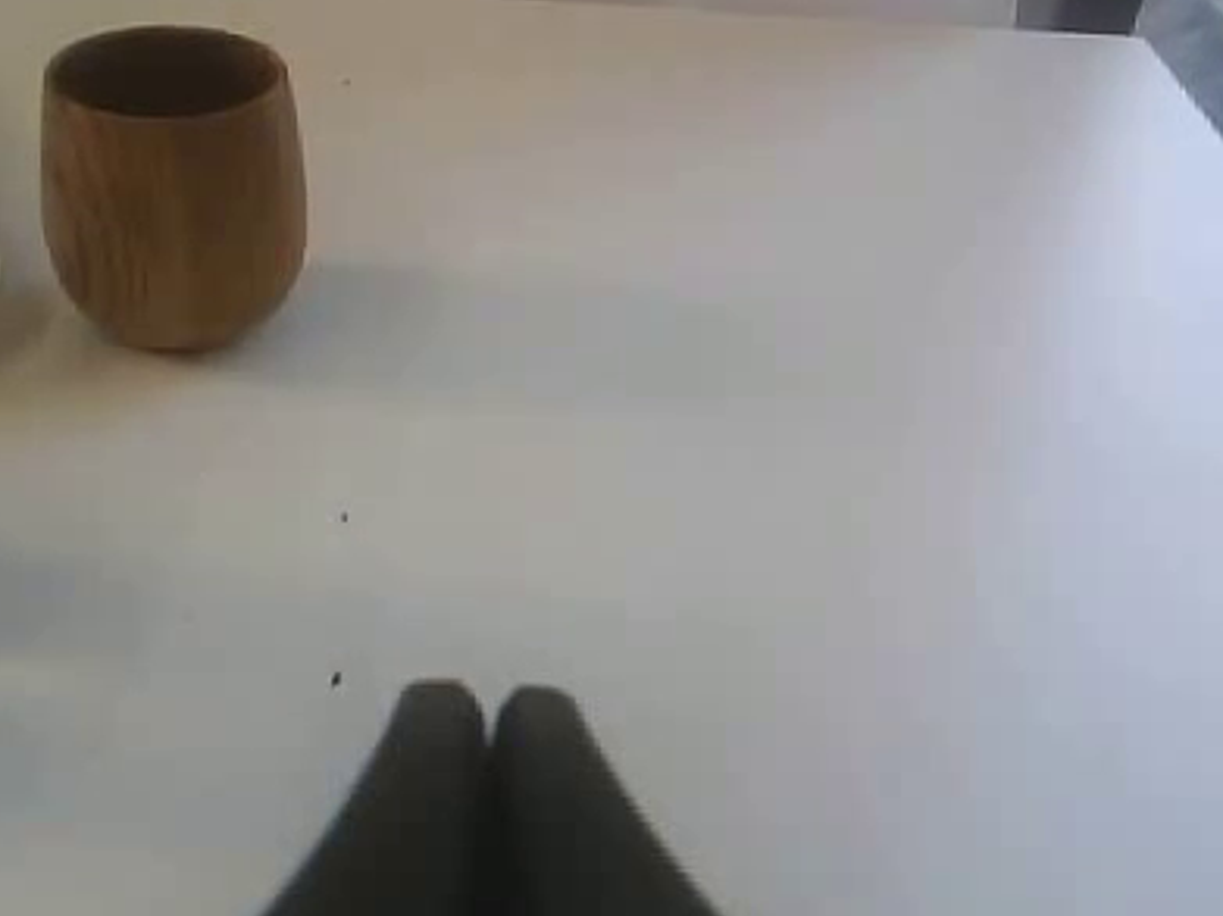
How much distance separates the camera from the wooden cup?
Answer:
Around 0.419 meters.
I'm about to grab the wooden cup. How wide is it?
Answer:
Something like 0.074 meters.
